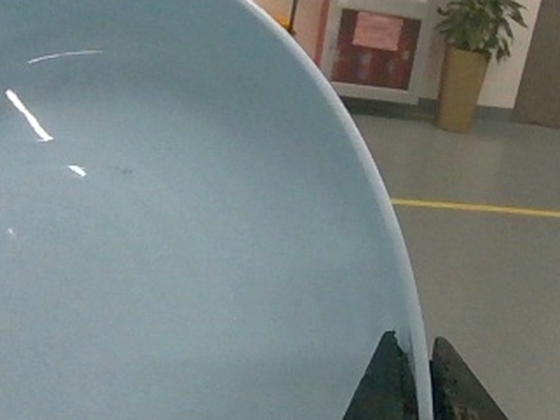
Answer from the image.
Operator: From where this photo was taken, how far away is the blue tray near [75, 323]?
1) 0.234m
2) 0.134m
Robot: 2) 0.134m
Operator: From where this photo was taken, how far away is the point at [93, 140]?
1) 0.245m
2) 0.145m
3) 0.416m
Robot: 2) 0.145m
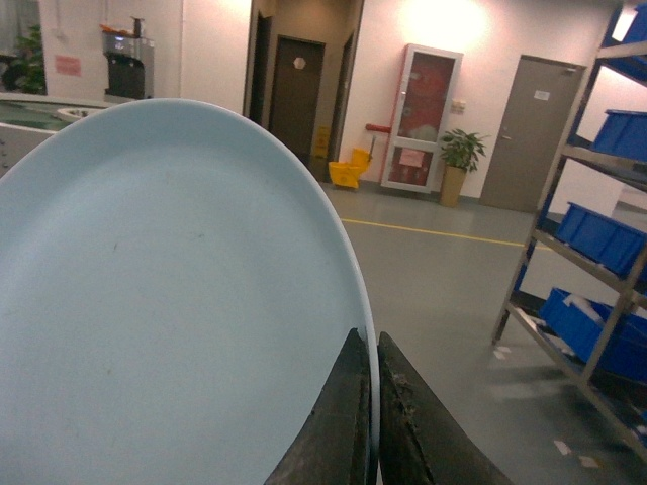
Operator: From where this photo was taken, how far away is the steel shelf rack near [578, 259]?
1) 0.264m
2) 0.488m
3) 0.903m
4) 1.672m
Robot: 4) 1.672m
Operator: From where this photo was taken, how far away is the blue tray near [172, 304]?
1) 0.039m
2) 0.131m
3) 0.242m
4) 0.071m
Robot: 2) 0.131m
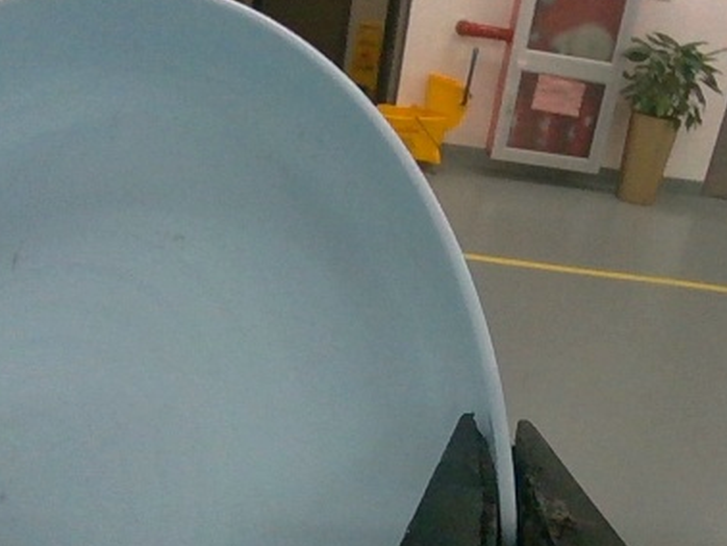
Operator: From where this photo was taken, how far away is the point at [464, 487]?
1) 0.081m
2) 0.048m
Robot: 1) 0.081m
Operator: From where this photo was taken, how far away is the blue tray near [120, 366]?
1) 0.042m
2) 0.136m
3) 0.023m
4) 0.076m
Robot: 2) 0.136m
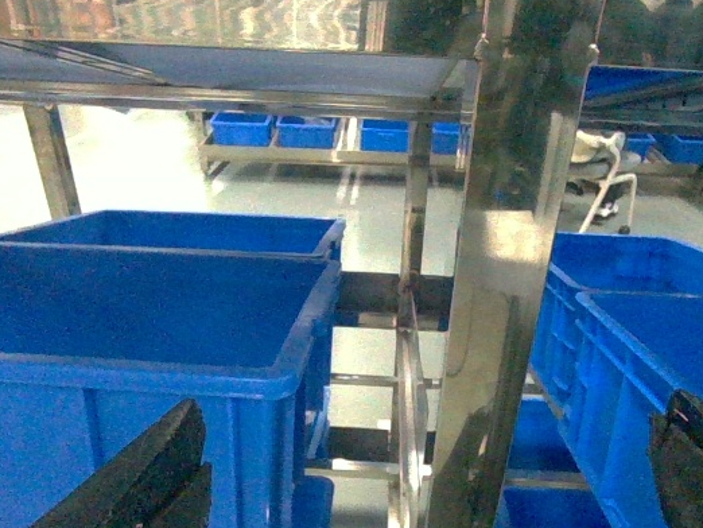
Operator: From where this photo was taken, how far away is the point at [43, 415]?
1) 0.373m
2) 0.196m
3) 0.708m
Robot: 1) 0.373m
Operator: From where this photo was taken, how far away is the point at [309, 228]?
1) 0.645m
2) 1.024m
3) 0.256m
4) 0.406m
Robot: 2) 1.024m
